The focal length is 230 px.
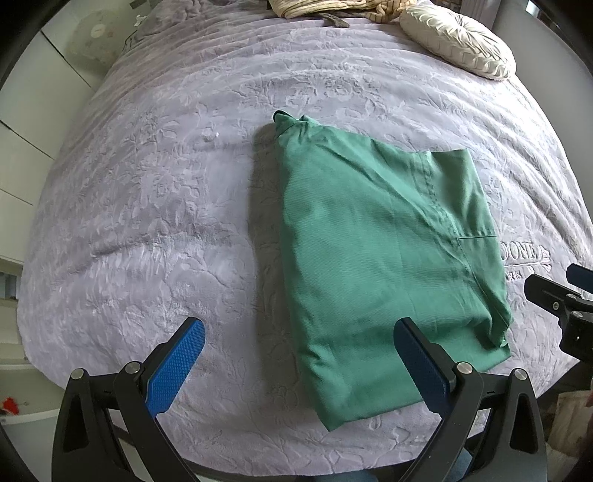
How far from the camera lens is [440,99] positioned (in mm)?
304

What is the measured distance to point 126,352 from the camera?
24.9 cm

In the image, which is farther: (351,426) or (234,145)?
(234,145)

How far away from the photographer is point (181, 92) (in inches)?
14.70

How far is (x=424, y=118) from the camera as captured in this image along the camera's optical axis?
300 mm

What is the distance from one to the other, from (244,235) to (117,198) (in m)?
0.28

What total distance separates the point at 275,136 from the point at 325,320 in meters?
0.28

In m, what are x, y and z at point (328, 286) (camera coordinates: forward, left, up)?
(0.216, -0.030, -0.034)

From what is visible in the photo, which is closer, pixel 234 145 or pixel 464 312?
pixel 464 312

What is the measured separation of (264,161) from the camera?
0.32 metres

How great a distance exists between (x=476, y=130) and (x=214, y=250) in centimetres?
49.5

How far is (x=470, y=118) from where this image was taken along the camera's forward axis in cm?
28.9

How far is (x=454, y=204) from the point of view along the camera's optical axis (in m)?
0.23

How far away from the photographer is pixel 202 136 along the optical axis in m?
0.34

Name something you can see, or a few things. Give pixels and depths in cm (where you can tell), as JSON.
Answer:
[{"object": "striped beige cloth", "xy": [334, 7]}, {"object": "cream round cushion", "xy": [460, 44]}, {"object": "green garment", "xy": [386, 259], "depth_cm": 21.7}, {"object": "lilac bedspread", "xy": [148, 208], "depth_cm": 31.2}]

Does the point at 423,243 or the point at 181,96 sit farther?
the point at 181,96

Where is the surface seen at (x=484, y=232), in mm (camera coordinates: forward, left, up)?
(212, -232, 24)

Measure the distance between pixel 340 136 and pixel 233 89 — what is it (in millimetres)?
264
